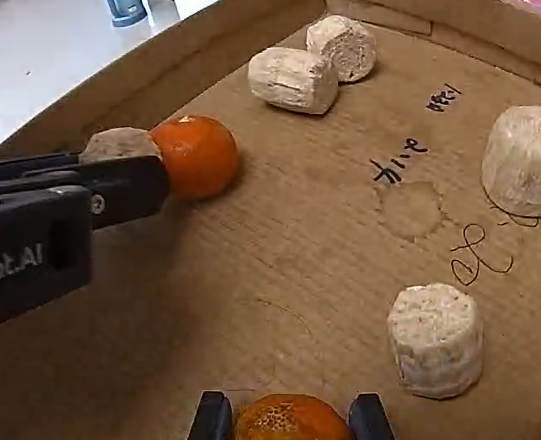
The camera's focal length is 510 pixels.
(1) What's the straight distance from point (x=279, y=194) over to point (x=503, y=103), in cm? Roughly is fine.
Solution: ~11 cm
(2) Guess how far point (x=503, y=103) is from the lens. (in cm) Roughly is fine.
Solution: The camera is 20 cm from point (x=503, y=103).
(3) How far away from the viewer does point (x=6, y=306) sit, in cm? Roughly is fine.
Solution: Around 7 cm.
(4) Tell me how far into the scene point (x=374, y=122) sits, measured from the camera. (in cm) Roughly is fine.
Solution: 20 cm, roughly.
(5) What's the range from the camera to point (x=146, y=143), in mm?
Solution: The camera is 166 mm from point (x=146, y=143).
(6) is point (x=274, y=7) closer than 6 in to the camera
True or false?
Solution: false
